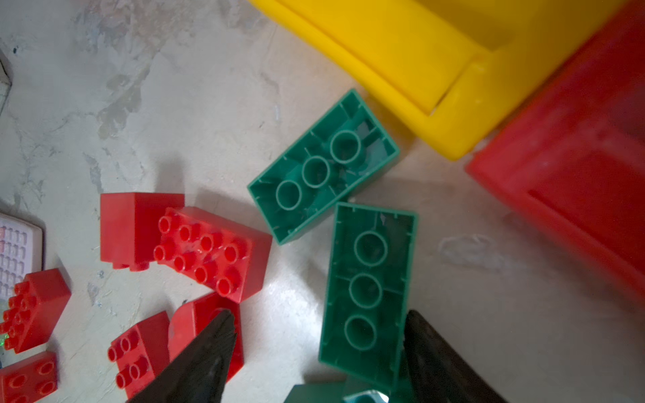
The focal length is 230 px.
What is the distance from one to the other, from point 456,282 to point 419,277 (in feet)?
0.048

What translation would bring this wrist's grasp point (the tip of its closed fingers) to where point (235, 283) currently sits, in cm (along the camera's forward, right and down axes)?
(2.1, -4.1, -1.0)

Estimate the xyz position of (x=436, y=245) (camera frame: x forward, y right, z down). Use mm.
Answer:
(102, 53, 20)

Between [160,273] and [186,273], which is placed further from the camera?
[160,273]

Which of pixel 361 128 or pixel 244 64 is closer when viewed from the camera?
pixel 361 128

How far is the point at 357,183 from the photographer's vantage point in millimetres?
92

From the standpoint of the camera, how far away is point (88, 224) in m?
0.195

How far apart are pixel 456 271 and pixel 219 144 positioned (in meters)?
0.146

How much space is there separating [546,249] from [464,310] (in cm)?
3.8

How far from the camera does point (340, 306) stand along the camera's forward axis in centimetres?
9.9

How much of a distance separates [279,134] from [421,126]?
0.080 metres

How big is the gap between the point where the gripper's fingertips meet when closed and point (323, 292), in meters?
0.026

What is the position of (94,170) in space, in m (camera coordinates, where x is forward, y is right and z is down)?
(0.192, -0.190, -0.022)

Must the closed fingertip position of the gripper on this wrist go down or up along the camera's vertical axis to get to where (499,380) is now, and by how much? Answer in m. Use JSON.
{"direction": "down", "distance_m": 0.020}

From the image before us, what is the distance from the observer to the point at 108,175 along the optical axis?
18.6 centimetres

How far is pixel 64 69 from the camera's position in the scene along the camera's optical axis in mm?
211

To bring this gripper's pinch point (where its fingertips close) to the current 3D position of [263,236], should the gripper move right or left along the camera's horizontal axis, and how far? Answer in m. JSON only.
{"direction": "left", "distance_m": 0.029}

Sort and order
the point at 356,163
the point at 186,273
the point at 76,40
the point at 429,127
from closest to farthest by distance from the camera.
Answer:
the point at 429,127, the point at 356,163, the point at 186,273, the point at 76,40

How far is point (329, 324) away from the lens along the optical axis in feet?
0.309

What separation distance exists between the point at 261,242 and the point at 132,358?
11.7 centimetres

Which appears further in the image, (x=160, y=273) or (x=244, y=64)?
(x=160, y=273)

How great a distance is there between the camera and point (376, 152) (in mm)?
102

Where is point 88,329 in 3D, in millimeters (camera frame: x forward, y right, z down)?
(193, -197, 105)

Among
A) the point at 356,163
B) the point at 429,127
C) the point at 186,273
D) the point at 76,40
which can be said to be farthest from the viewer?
the point at 76,40

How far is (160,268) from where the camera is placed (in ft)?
0.537

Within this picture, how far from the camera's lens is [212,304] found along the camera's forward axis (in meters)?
0.122
